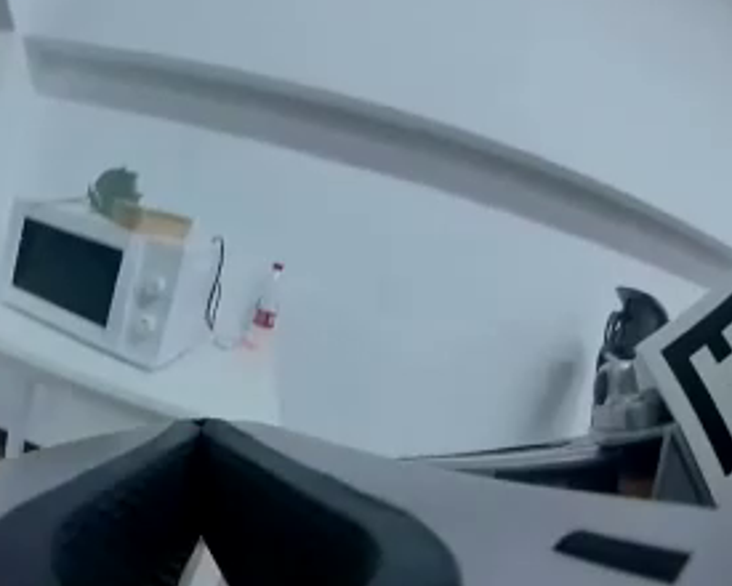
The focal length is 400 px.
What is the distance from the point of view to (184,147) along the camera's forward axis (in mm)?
1080

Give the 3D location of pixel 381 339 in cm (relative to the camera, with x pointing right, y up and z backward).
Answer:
(5.2, -14.6, -132.9)

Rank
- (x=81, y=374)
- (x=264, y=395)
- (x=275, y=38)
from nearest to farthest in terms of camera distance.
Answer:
1. (x=81, y=374)
2. (x=264, y=395)
3. (x=275, y=38)

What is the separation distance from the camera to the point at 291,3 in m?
0.96

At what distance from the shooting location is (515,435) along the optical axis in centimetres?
152.9

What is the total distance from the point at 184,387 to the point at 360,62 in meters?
0.94

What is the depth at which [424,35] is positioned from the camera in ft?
3.50

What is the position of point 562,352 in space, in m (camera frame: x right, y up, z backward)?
(0.702, -0.216, -1.510)

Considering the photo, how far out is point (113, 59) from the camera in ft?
3.07

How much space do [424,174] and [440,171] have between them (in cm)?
5.3

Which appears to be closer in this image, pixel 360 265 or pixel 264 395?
pixel 264 395

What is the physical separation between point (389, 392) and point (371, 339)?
19.6cm

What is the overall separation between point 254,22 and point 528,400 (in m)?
1.52

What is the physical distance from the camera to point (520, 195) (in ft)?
4.46

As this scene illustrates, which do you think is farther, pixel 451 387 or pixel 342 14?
pixel 451 387

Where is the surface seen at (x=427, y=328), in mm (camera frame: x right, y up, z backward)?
(194, -114, -1359)

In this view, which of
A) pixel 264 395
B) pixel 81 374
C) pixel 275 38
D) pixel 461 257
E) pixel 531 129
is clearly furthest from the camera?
pixel 461 257

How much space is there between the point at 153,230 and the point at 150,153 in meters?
0.56

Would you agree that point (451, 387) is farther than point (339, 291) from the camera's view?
Yes

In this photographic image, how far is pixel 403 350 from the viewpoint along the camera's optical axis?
53.26 inches

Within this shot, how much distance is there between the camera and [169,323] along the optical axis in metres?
0.67

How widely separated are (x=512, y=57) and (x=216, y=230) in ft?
3.40

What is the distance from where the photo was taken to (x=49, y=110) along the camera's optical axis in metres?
0.94
